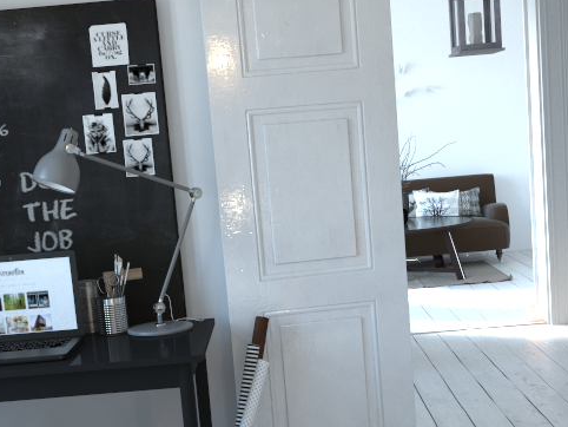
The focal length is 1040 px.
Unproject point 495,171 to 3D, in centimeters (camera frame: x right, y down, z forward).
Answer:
(218, -42, 1091)

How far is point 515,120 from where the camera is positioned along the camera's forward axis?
35.7 feet

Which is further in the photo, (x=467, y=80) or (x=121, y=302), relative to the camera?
(x=467, y=80)

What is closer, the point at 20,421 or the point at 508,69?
the point at 20,421

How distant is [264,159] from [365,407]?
0.99m

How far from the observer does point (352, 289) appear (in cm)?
380

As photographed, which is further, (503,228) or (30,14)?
(503,228)

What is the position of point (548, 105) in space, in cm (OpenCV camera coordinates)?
(170, -69, 684)

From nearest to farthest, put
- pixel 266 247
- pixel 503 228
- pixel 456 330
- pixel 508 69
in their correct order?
pixel 266 247 < pixel 456 330 < pixel 503 228 < pixel 508 69

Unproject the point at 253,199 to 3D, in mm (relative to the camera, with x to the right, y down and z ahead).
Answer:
(-107, -46, 3728)

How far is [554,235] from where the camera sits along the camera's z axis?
272 inches

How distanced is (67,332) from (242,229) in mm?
710

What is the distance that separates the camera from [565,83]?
22.4 feet

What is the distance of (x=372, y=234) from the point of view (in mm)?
3804

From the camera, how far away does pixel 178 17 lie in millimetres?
3834

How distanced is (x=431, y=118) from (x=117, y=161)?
291 inches

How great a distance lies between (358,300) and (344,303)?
0.05 metres

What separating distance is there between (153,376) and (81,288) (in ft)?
2.03

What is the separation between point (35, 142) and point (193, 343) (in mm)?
1025

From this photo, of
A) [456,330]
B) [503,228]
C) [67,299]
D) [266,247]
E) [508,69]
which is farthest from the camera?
[508,69]

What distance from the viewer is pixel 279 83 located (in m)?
3.72

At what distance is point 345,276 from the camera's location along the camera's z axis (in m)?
3.80

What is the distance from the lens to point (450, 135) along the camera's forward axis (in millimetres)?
10877
